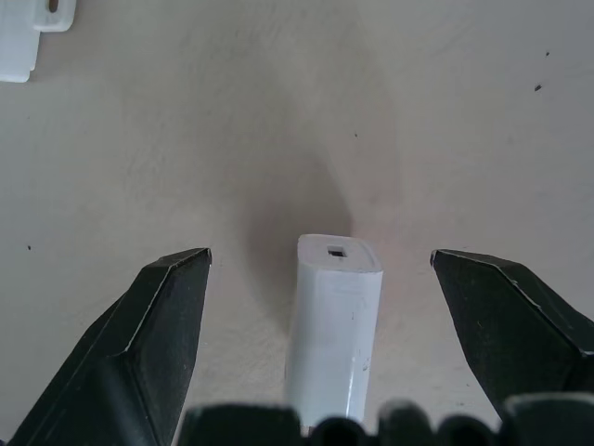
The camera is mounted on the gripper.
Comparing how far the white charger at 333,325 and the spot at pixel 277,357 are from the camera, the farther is the spot at pixel 277,357.
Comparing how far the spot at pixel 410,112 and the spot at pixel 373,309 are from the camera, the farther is the spot at pixel 410,112.
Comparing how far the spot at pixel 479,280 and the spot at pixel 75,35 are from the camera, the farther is the spot at pixel 75,35.
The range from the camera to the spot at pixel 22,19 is 0.11m.
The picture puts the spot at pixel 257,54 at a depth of 0.11m.
